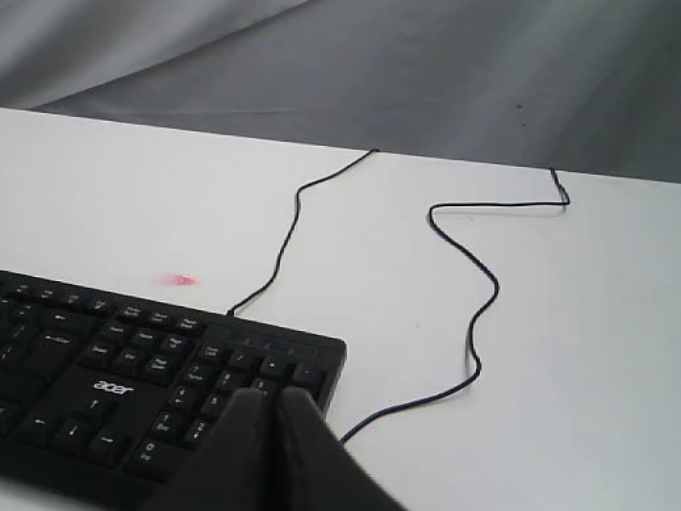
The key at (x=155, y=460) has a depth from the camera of 30 cm.
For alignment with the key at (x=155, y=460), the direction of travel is left.
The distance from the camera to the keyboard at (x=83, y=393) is 34 cm.
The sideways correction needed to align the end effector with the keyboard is 9 cm left.
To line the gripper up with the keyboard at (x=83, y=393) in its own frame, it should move 9 cm left and 10 cm down.
